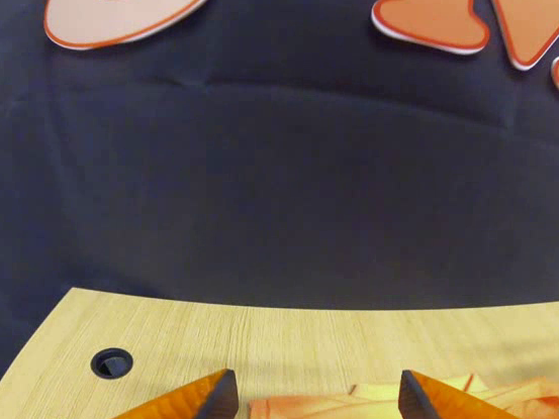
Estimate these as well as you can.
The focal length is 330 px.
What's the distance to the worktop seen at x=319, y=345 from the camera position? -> 14.2 inches
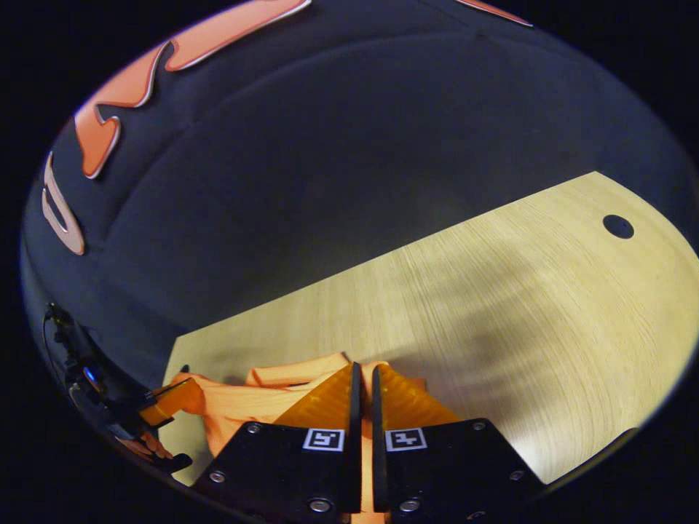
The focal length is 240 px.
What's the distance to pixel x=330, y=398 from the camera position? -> 3.7 inches
